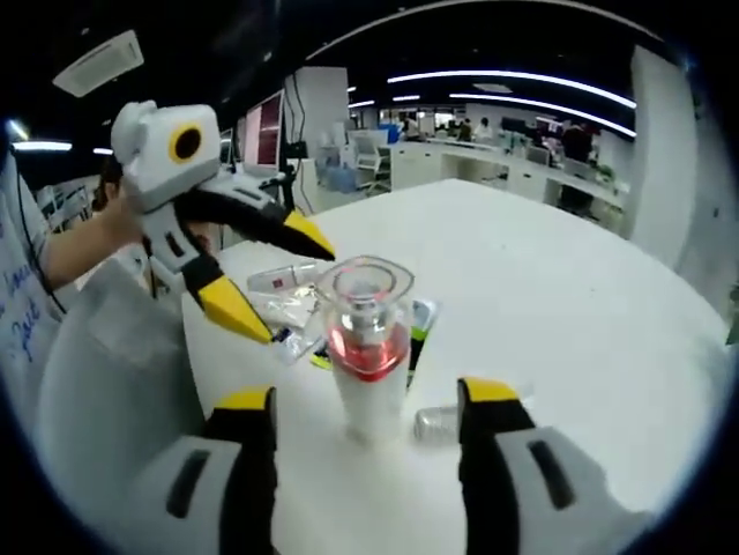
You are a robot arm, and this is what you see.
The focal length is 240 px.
Of the point at (178,386) and the point at (334,120), the one nearer the lens is the point at (178,386).
The range from the camera to the point at (443,252) is 45 cm.
Measured from the camera, the point at (299,377) is 25 cm away.
The straight-line distance between the point at (334,120) and the point at (492,435) is 506 cm.
Of the two, the point at (492,145) and the point at (273,285), the farther is the point at (492,145).
A straight line from the point at (178,386) to the point at (492,145) would be 580 cm long.
